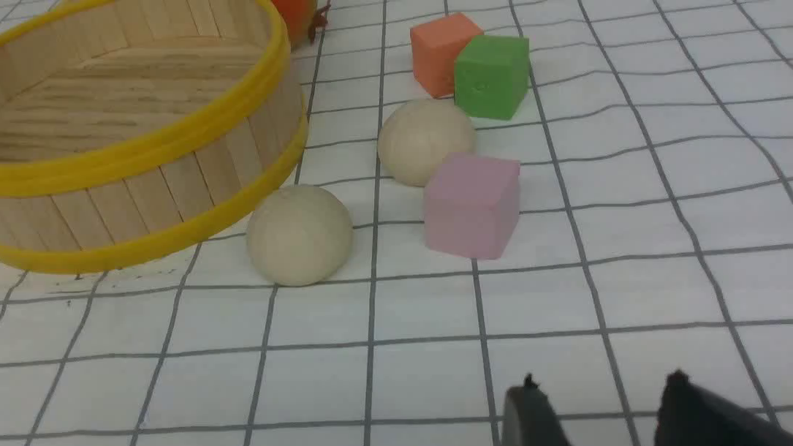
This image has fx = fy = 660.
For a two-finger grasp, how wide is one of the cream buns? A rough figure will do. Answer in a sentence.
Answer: From the image, the width of one of the cream buns is estimated at 5cm.
